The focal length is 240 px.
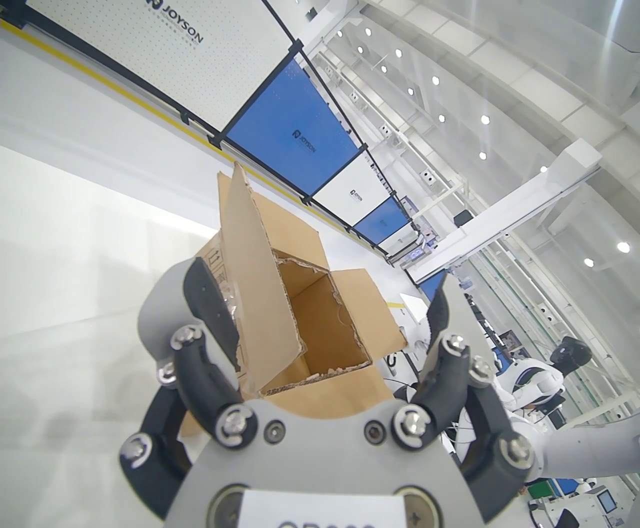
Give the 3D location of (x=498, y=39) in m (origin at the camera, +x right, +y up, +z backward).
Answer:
(4.964, 6.500, -6.207)

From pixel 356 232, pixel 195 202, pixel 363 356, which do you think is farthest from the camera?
pixel 356 232

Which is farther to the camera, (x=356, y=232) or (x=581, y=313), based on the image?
(x=581, y=313)

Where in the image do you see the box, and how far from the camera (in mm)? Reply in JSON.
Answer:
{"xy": [320, 319], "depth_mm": 577}

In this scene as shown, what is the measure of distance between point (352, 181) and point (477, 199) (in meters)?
6.609

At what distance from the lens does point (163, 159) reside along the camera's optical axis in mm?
1551

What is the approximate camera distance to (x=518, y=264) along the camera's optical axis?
7.974m

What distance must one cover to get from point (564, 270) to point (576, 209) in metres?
1.977

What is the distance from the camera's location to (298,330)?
1.986ft

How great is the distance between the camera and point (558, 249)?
7.454 meters

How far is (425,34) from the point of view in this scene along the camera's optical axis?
24.323 feet

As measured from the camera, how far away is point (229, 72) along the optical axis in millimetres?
1861

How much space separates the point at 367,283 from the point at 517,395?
147.1cm

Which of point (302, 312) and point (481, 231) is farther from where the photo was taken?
point (481, 231)

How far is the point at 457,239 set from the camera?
6970 millimetres

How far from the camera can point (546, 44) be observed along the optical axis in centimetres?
526.2

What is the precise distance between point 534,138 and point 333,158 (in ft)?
24.959

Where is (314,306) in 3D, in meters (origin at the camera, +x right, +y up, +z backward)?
(-0.028, -0.104, -0.594)
